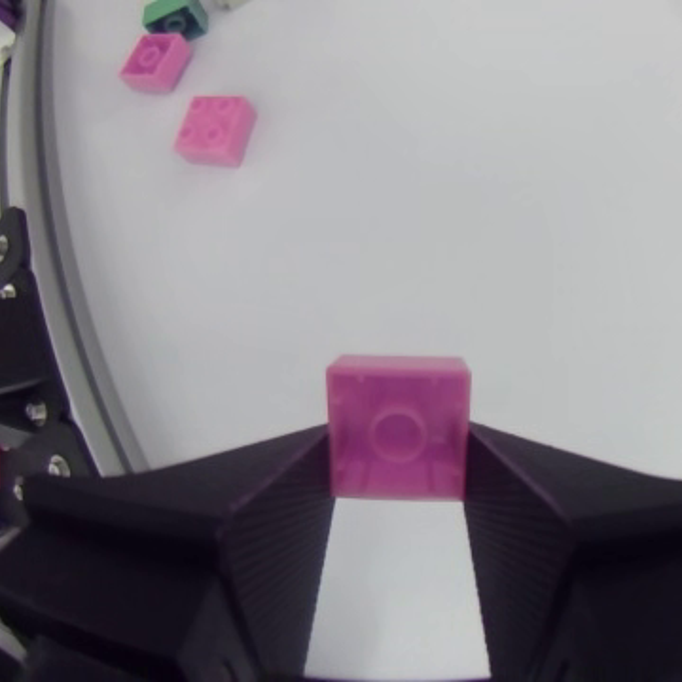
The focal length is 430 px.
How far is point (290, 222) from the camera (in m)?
0.194
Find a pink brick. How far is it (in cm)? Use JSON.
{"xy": [396, 396], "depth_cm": 9.2}
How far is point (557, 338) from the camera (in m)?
0.189
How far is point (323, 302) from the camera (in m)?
0.191
